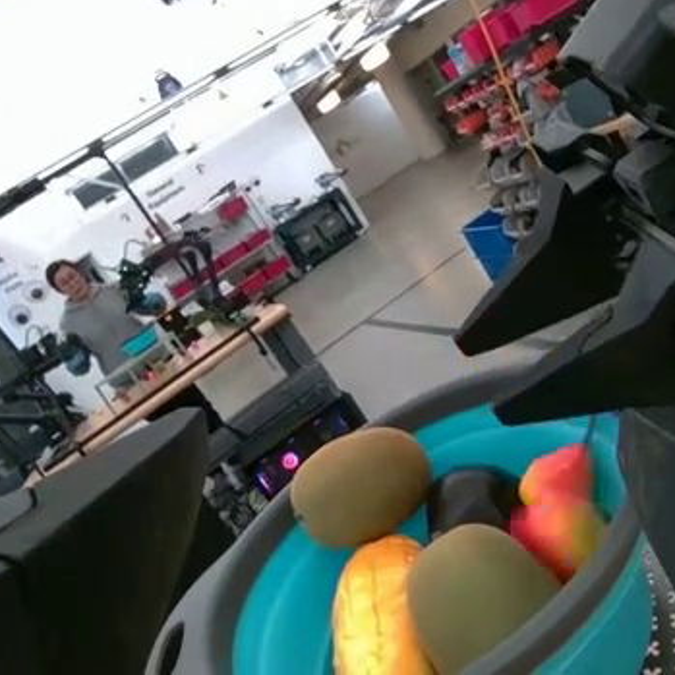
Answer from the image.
Operator: Say the move that gets the fingers lined up with the yellow oblong fruit @ 370,617. Measure in m.
Robot: Left: 0.007 meters, down: 0.135 meters
Operator: Along the gripper's forward direction, how far do the fingertips have left to the yellow oblong fruit @ 370,617? Measure in m.
Robot: Roughly 0.097 meters
